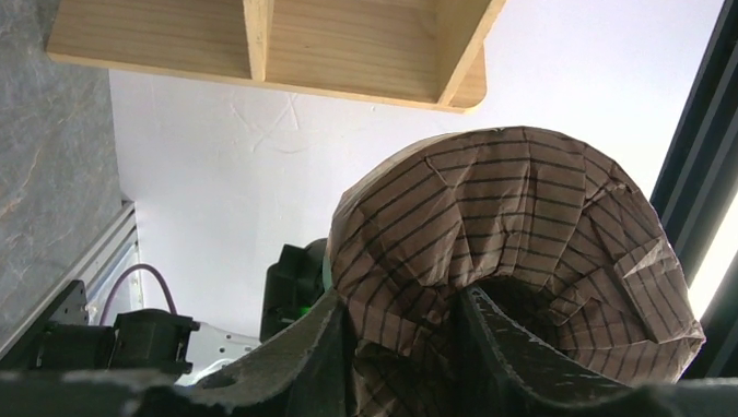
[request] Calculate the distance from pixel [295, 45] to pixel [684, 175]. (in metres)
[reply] Estimated: 2.164 metres.
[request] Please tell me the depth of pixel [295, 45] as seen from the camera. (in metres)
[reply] The camera is 0.565 metres from pixel [295, 45].
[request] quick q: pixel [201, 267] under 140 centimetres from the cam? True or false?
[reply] True
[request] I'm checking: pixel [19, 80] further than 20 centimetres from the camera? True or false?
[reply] True
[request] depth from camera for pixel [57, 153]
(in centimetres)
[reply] About 55.0 centimetres from the camera.
